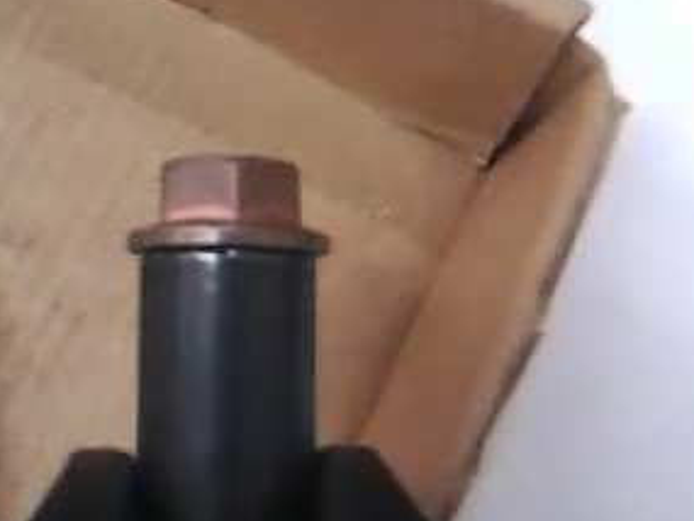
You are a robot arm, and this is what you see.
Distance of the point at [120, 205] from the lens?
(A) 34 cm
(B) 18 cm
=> B
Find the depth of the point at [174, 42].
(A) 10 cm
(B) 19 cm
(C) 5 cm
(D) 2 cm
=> B
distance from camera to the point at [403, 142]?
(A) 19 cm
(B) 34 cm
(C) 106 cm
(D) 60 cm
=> A
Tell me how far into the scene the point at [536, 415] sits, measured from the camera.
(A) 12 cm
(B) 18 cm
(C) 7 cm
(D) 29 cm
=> B
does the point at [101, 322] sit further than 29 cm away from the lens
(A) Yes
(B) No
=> B
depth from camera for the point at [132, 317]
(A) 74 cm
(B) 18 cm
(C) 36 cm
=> B
